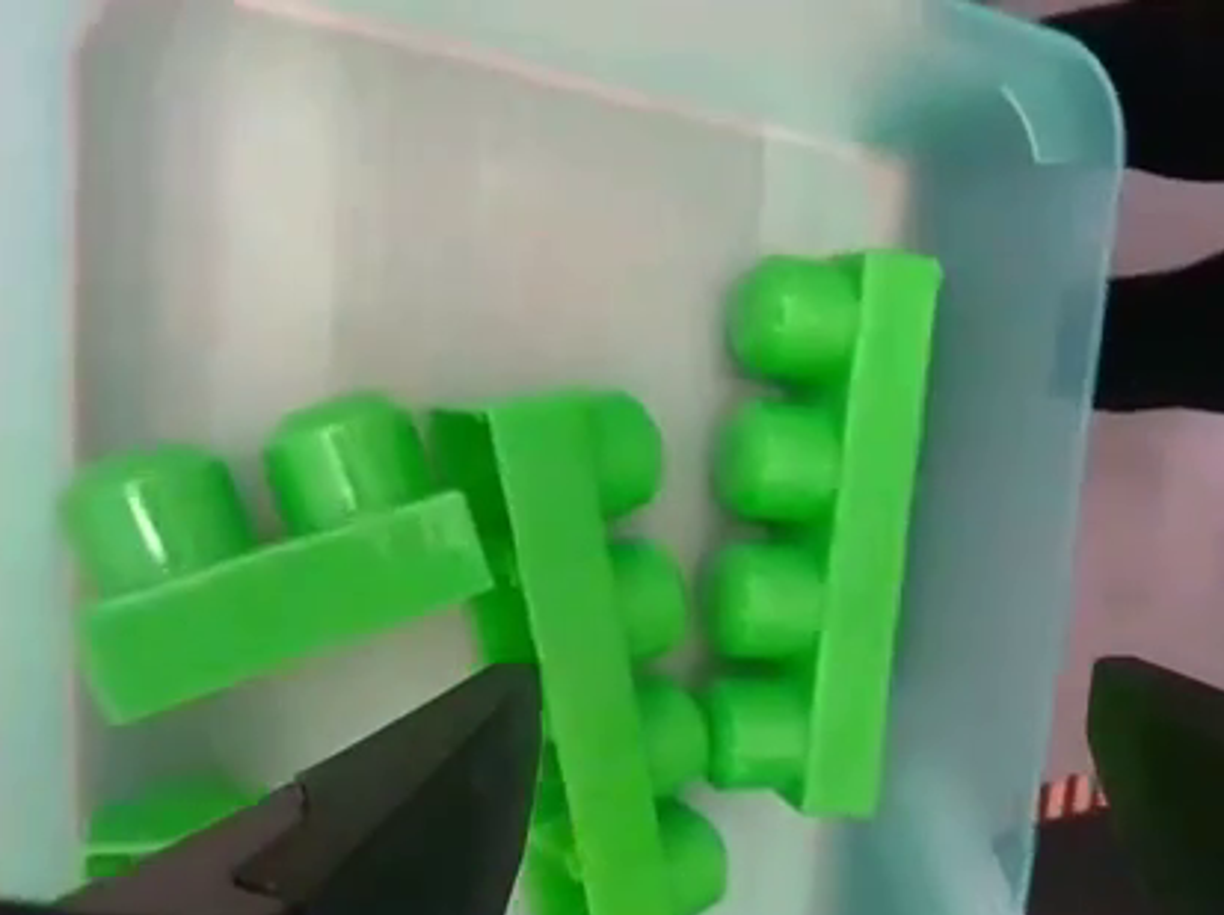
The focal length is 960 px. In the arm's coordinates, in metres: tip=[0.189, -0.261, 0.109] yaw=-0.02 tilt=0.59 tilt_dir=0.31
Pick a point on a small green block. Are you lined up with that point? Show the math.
Small green block: pixel (831, 315)
Where the gripper would land: (550, 591)
Gap right in the picture ≈ 0.065 m
Gap up in the picture ≈ 0.050 m
Picture right, in the arm's axes = (cos(yaw), sin(yaw)) = (cos(-0.02), sin(-0.02)) = (1.000, -0.020)
Picture up, in the arm's axes = (-sin(yaw), cos(yaw)) = (0.020, 1.000)
Move = gap right × picture right + gap up × picture up = 0.065 × (1.000, -0.020) + 0.050 × (0.020, 1.000) = (0.066, 0.049) m
Target = tip + move = (0.189, -0.261) + (0.066, 0.049) = (0.255, -0.212) m
Length of the move = √(0.066² + 0.049²) = 0.082 m
Lined up (within 0.02 m)? 0.082 ≥ 0.02, so no
